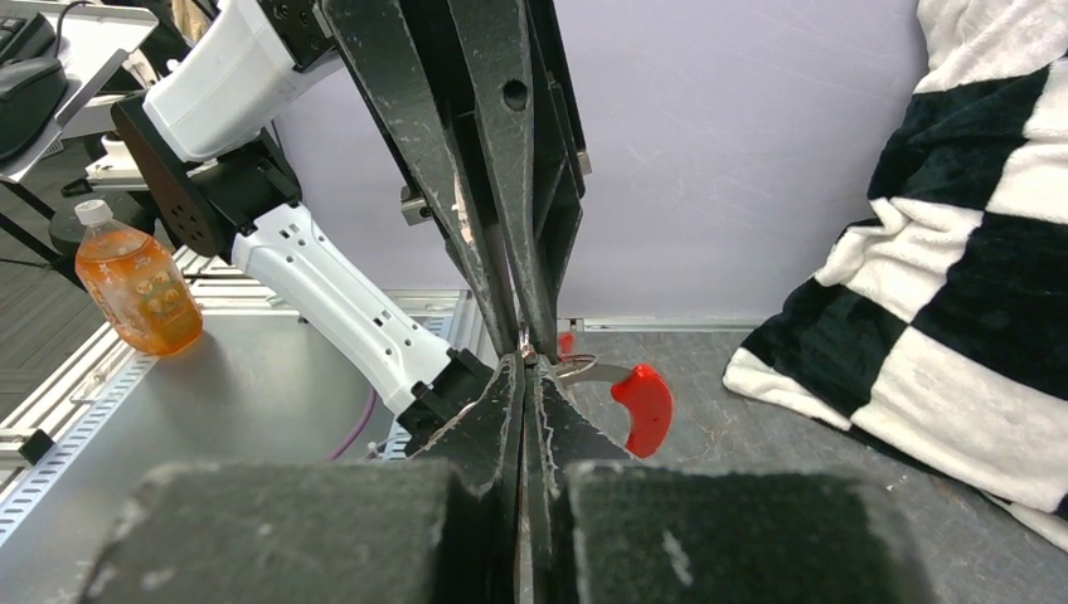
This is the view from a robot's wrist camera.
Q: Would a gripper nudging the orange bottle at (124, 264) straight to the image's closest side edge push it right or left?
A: left
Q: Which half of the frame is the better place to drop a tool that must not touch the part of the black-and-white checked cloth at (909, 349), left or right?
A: left
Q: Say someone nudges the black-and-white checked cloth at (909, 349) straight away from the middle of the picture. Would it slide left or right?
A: right
